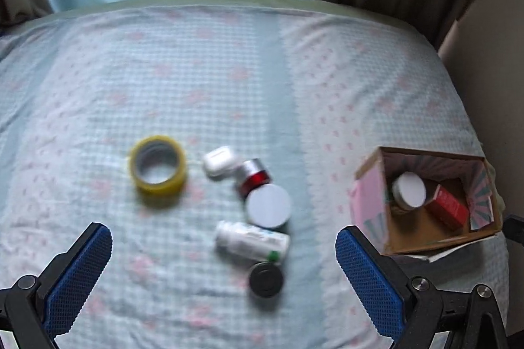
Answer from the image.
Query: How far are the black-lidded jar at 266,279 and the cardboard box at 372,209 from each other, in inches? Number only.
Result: 8
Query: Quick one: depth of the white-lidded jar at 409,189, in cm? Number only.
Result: 39
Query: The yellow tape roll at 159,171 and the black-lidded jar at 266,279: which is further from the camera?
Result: yellow tape roll
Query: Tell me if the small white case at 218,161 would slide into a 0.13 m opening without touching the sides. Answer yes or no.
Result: Yes
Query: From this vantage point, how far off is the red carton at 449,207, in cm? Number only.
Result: 38
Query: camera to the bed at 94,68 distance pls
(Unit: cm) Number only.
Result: 60
